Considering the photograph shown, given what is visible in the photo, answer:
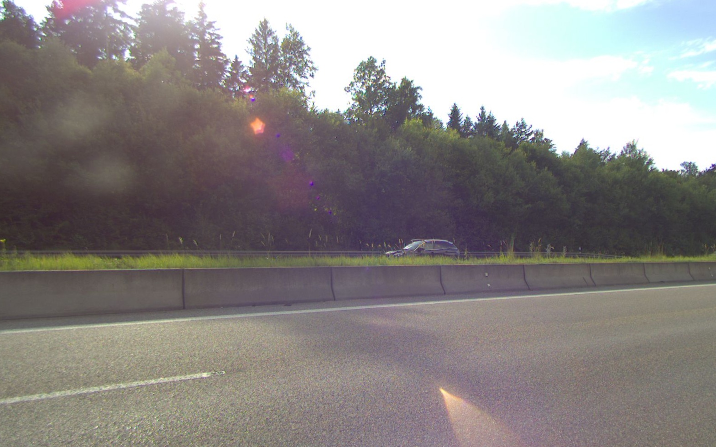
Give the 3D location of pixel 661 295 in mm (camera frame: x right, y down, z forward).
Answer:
(8488, 1943, 12658)

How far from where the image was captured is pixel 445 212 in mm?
39115

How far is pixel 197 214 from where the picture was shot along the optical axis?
29.7 meters

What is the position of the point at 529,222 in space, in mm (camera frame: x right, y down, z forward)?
(17624, -89, 46750)

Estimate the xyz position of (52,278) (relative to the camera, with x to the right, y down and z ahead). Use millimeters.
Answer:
(-5683, 970, 8215)

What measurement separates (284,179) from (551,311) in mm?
26563

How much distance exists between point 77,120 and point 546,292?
2700 cm

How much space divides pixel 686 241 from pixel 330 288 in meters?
70.2

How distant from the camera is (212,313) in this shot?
844cm

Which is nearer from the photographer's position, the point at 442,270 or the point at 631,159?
the point at 442,270

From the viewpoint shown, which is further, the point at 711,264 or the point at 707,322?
the point at 711,264

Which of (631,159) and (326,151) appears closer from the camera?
(326,151)

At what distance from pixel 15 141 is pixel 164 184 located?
25.7 feet

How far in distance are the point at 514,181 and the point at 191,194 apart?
30.3 meters

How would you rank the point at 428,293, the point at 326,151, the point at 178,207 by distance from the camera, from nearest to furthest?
the point at 428,293 → the point at 178,207 → the point at 326,151

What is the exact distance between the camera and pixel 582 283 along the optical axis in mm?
15478

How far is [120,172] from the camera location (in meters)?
26.7

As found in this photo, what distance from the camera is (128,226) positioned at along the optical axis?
28329 mm

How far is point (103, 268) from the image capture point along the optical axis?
28.4 feet

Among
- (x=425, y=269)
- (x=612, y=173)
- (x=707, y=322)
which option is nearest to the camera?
(x=707, y=322)

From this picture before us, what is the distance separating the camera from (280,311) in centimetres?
876

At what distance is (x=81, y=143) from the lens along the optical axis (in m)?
26.6

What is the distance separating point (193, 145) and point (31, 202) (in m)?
11.3
